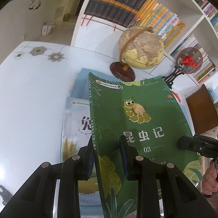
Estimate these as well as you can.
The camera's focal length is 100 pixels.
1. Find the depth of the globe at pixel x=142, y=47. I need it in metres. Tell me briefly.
From the lens, the globe at pixel x=142, y=47 is about 0.286 metres away.
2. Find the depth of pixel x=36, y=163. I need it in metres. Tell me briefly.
From the lens, pixel x=36, y=163 is about 0.185 metres away.
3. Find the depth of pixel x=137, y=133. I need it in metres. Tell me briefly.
From the lens, pixel x=137, y=133 is about 0.143 metres away.
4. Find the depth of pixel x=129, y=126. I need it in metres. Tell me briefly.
From the lens, pixel x=129, y=126 is about 0.147 metres away.
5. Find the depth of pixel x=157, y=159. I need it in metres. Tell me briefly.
From the lens, pixel x=157, y=159 is about 0.120 metres away.
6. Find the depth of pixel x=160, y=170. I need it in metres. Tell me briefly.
From the lens, pixel x=160, y=170 is about 0.063 metres away.
